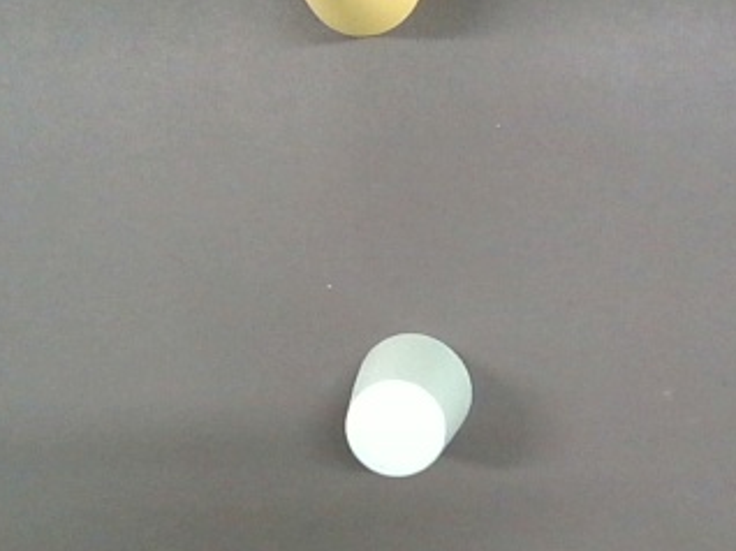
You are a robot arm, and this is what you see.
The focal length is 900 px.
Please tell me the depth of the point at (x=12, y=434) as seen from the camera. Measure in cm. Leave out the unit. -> 63.6
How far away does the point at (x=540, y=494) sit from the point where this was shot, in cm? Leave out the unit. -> 57.7
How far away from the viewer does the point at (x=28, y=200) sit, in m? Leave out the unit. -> 0.611
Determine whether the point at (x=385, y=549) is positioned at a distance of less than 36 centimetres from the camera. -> no
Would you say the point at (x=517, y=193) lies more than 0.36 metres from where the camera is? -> yes
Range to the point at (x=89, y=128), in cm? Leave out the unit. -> 59.8
